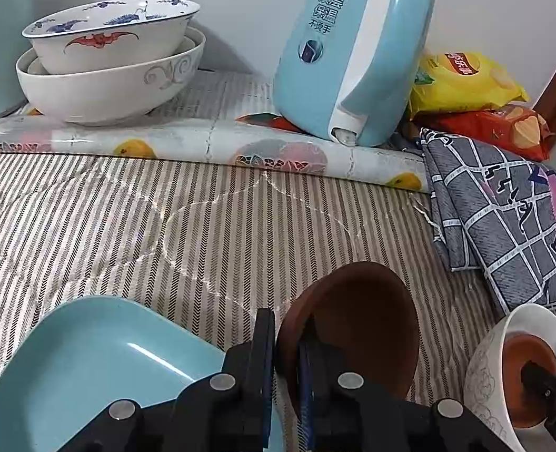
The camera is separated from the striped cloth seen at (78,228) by 20.8 cm.
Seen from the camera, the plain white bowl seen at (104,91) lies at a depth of 20.9 cm.
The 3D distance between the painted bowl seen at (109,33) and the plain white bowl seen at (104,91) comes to 4.7 cm.
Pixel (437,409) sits 6.1 cm from the camera.
